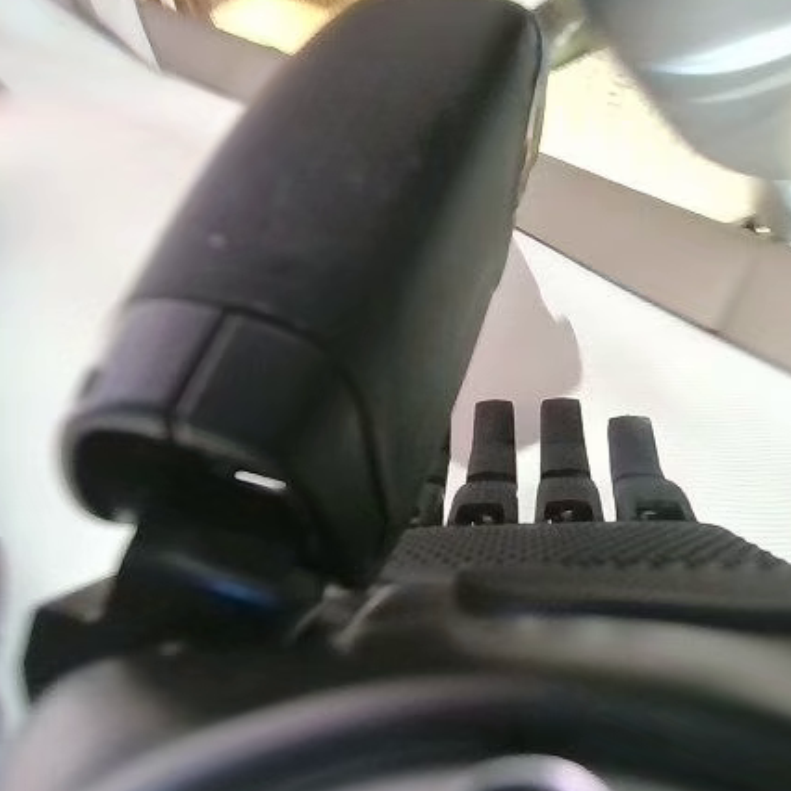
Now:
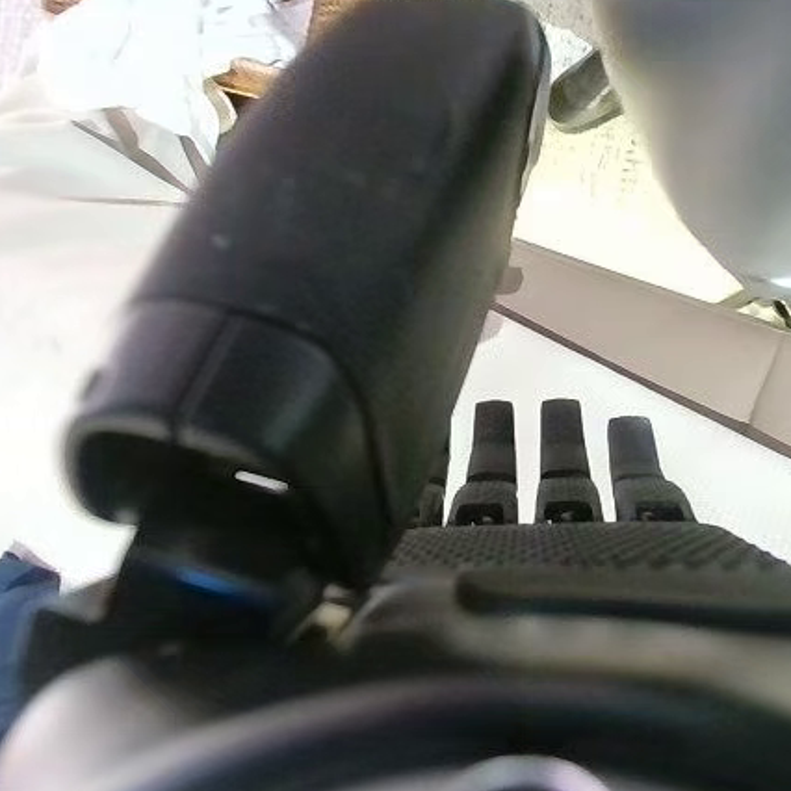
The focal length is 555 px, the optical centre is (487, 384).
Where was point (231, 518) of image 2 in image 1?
on the gripper
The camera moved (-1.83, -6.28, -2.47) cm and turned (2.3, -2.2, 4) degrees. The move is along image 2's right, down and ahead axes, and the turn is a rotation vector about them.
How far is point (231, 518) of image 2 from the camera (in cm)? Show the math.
In image 1: it moves with the camera, so can't triangulate
Depth: about 5.3 cm
